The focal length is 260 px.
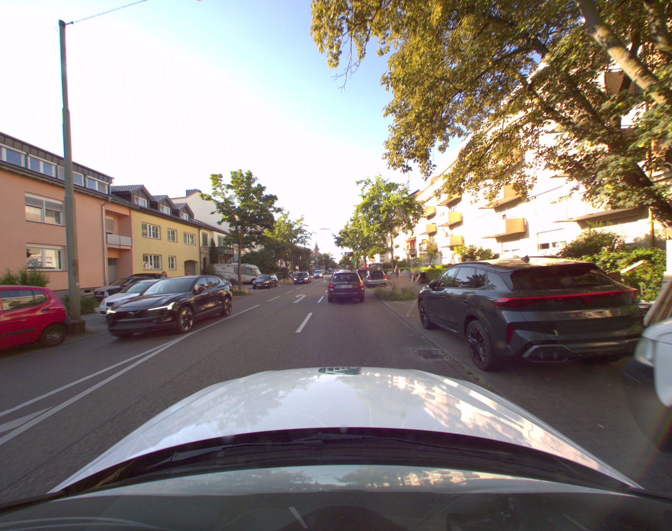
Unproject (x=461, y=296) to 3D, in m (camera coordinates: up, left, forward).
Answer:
(-0.49, -2.06, 4.32)

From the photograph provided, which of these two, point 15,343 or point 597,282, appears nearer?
point 597,282

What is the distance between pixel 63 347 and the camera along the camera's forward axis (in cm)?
633

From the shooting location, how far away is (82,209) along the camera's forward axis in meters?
19.2

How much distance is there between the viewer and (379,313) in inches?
363

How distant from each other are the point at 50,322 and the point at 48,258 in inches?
709

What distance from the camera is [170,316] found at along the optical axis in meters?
7.05

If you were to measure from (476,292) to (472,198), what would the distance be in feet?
25.7

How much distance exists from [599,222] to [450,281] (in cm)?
1608

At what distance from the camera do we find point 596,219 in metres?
14.8

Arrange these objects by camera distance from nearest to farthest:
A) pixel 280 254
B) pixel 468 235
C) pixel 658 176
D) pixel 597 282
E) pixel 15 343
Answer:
pixel 597 282 → pixel 15 343 → pixel 658 176 → pixel 468 235 → pixel 280 254

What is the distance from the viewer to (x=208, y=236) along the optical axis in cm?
3760

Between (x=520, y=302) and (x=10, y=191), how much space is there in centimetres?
2430

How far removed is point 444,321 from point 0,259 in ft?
73.6

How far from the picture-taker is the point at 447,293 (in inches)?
192

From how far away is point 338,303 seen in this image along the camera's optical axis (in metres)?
11.8

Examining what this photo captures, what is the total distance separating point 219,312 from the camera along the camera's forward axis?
898 centimetres

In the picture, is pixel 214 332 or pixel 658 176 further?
pixel 658 176

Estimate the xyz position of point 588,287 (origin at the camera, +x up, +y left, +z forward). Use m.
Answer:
(-0.26, -3.07, 3.21)

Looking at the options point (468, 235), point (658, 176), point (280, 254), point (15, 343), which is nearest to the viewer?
point (15, 343)

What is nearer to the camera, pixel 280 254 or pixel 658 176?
pixel 658 176

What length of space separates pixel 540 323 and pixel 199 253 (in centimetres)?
3762

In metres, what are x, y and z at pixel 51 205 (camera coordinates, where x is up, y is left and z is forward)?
(3.85, 18.57, 17.27)
